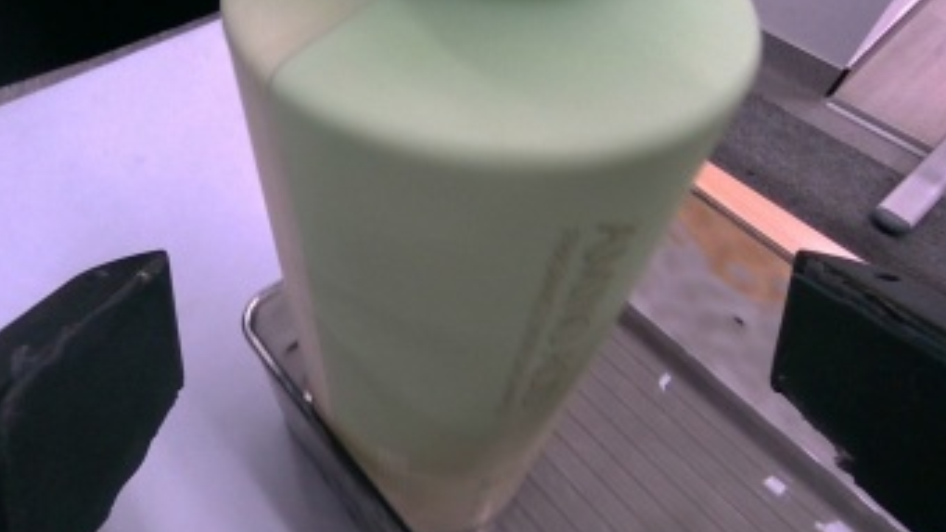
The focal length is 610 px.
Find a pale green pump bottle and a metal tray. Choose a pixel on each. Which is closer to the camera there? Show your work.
Pale green pump bottle: at (488, 204), depth ≈ 7.4 cm
Metal tray: at (655, 455), depth ≈ 23.0 cm
Comparison: 7.4 < 23.0
Answer: pale green pump bottle
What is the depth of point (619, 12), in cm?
7.8
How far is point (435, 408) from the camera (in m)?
0.119
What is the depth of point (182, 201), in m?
0.301
